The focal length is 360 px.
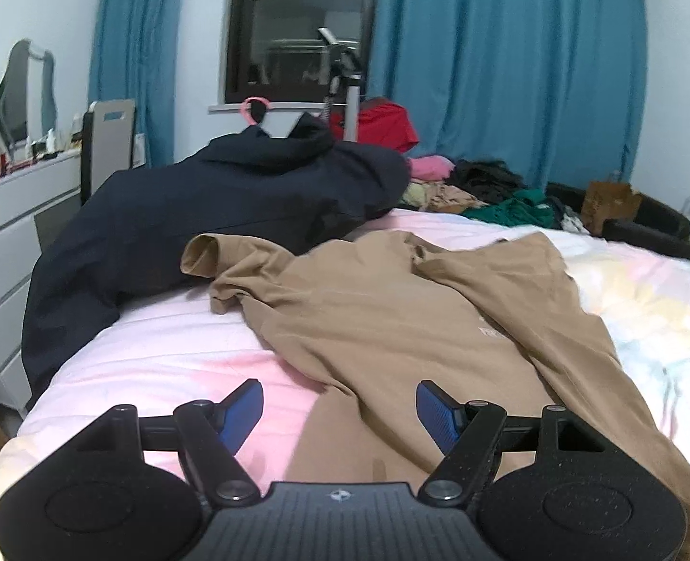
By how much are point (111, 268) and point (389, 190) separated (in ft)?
1.382

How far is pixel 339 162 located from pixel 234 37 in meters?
1.619

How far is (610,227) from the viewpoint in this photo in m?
1.100

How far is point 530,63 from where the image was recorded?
1.381 meters

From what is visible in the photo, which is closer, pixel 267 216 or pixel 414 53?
pixel 267 216

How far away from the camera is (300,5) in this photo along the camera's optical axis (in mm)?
1463

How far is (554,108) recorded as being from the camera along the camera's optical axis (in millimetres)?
1470

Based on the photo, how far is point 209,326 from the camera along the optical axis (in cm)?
35.4

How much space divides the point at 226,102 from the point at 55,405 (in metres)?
1.836

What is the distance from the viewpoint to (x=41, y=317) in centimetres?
32.2

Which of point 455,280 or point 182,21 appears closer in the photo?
point 455,280

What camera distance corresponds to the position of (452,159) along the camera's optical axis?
159.8 cm

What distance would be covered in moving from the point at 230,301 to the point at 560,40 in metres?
2.028

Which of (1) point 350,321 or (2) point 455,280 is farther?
(2) point 455,280

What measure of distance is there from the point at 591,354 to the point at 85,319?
0.581 meters

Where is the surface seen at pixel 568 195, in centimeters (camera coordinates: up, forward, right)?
(47.6, 162.5, 121.3)

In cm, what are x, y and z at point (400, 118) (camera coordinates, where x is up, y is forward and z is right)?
(62.9, 126.8, 21.6)

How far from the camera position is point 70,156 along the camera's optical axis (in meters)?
1.013

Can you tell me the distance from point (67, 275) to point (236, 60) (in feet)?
5.768

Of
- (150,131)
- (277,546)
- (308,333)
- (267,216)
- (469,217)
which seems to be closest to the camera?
(277,546)

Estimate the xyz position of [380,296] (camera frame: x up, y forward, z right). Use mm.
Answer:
(-18, 411, 41)

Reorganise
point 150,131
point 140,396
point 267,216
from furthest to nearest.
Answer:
1. point 150,131
2. point 267,216
3. point 140,396

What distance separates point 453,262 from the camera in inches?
18.36
